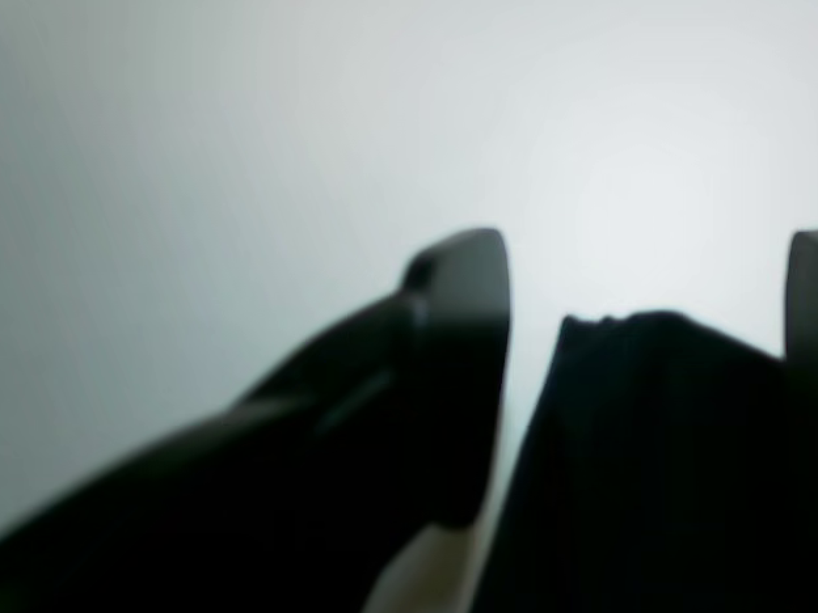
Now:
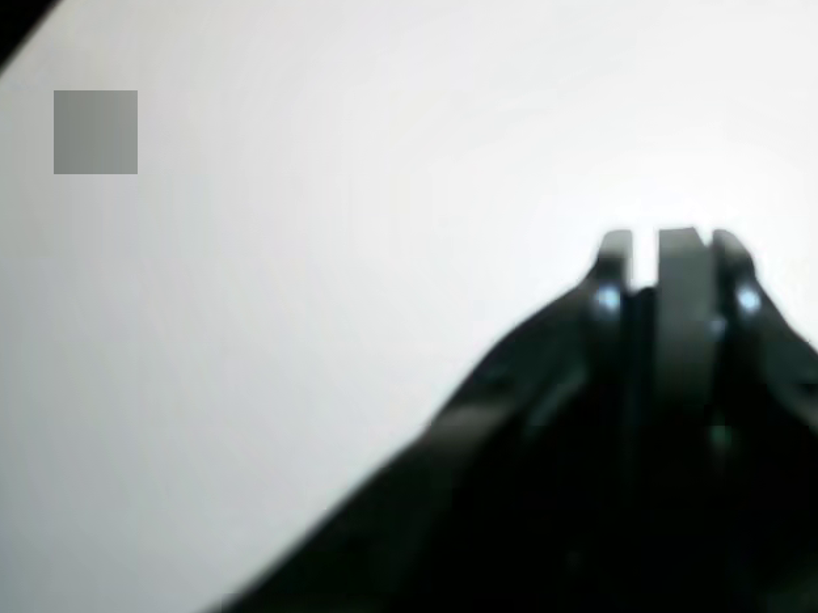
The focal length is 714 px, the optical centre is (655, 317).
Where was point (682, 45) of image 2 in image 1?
out of view
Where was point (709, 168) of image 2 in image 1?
[711, 40]
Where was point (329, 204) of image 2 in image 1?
[88, 62]
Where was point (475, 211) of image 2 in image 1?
[329, 87]
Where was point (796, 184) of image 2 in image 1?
out of view
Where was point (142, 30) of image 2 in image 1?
out of view
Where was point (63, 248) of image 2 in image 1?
out of view
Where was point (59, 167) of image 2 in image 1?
out of view
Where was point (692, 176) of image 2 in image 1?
[683, 51]
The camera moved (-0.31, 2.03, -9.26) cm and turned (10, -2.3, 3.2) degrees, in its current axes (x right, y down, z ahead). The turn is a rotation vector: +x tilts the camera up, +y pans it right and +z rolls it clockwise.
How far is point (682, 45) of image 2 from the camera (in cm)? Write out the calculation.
Match in image 1: out of view, so can't triangulate
Depth by eye ≈ 30.6 cm
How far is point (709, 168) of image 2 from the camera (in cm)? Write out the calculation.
Match in image 1: (711, 40)
Lens distortion: small
With the camera's turn undone = (711, 40) rotated by (-10, 2.3, -3.2) degrees = (725, 172)
Shift in x = 725 − 709 = 16 px
Pixels from centre = 725 − 655 = 70 px
Depth = (focal length × move right − pixels from centre × move ahead) ÷ shift = (714 × (-0.31) − 70 × (-9.26)) ÷ 16 = (-221.34 − (-648.2)) ÷ 16 = 426.86 ÷ 16 = 26.7 cm
